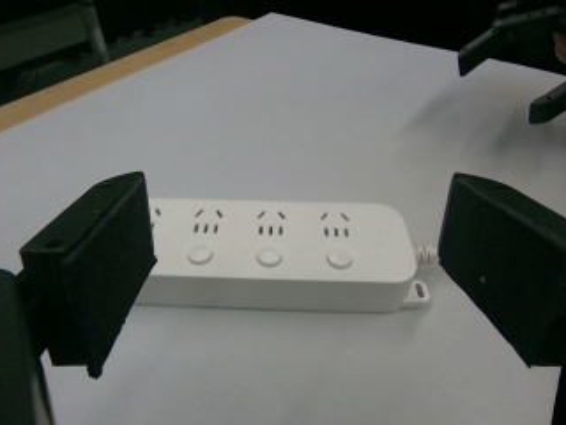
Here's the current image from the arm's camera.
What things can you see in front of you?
I can see a white power strip with its cord on a white-topped table, my black gripper jaws, and part of another black gripper-like device.

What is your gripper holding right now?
Nothing; it's open and empty

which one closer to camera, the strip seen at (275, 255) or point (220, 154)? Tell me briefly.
It looks like the strip seen at (275, 255) is nearer.

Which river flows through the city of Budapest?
The Danube

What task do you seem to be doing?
Possibly reaching for a power strip

